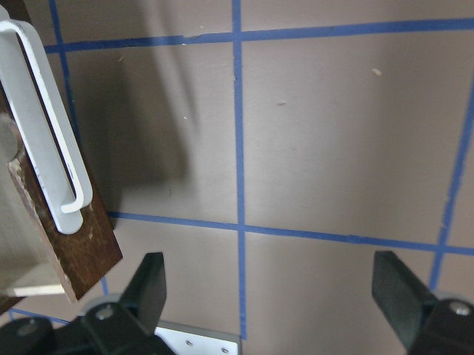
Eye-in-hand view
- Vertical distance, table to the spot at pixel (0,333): 339 millimeters
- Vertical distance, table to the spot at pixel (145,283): 305 millimeters
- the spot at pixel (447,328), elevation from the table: 306 millimeters
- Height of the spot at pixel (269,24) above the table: 0 millimeters
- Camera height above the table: 389 millimeters
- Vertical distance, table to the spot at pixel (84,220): 144 millimeters
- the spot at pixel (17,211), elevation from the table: 131 millimeters
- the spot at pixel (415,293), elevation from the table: 289 millimeters
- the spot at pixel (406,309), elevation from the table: 288 millimeters
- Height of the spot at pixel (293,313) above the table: 0 millimeters
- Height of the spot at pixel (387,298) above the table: 275 millimeters
